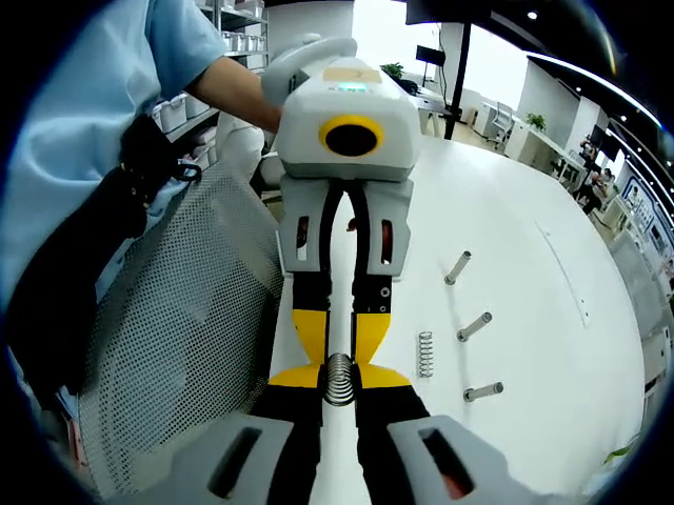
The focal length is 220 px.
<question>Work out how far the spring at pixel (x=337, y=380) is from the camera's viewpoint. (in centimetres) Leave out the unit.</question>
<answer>10.4</answer>
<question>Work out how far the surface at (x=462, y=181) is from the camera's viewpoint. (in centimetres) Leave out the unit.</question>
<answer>47.0</answer>
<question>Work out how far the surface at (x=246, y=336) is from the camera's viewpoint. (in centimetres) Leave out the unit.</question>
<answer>23.2</answer>
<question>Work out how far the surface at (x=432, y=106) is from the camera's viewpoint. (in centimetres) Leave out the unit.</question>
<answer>72.3</answer>
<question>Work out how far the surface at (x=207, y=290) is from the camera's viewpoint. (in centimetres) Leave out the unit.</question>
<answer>20.0</answer>
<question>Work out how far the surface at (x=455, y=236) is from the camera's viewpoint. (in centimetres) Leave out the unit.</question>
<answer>34.5</answer>
